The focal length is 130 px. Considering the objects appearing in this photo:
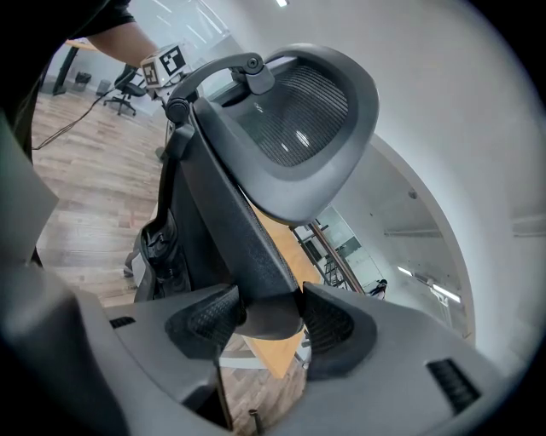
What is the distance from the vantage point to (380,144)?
1067mm

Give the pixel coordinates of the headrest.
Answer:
(299, 120)
